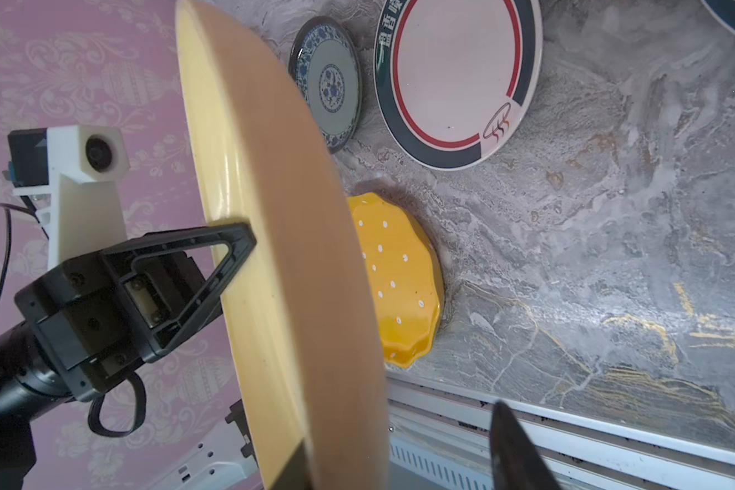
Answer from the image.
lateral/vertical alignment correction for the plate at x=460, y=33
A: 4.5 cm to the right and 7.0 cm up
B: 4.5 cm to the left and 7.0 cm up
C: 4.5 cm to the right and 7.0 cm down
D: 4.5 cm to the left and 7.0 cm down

A: 4.5 cm to the right and 7.0 cm up

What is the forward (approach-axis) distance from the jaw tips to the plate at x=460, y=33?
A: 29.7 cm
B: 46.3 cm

A: 29.7 cm

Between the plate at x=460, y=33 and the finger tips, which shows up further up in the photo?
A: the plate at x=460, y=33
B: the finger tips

A: the plate at x=460, y=33

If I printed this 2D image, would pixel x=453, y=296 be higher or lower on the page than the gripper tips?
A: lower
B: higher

B: higher

